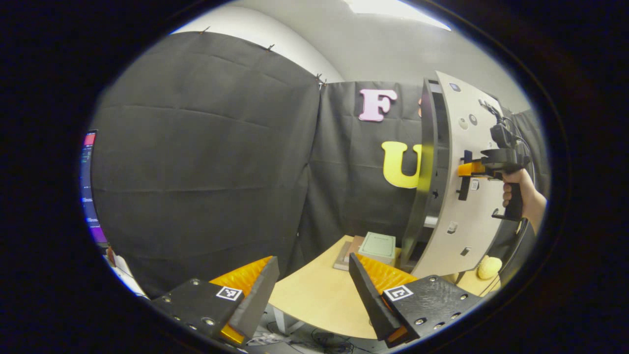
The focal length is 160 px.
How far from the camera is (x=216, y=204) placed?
77.6 cm

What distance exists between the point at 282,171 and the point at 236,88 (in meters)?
0.71

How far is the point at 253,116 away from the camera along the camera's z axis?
0.84 m

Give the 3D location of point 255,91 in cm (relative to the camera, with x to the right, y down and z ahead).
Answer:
(-37.2, -62.7, 80.2)

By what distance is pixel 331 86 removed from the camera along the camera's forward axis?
1150 millimetres

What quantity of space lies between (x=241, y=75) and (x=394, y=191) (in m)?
1.31

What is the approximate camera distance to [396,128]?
93.3 centimetres

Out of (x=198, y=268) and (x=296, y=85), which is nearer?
(x=198, y=268)

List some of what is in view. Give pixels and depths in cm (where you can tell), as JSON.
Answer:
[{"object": "door", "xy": [467, 196]}, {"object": "table", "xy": [314, 295], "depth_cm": 36.8}]

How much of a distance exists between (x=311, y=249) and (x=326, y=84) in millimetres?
1665

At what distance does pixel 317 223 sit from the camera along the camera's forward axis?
122.9cm

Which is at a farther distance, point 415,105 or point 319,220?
point 319,220

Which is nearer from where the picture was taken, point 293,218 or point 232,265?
point 232,265

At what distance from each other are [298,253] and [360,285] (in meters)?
1.39

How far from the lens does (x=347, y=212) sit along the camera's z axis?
1112 millimetres

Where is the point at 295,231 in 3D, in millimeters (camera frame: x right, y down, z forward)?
(-160, 500, 1250)

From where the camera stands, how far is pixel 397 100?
909mm

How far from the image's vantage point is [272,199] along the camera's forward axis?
1053 mm
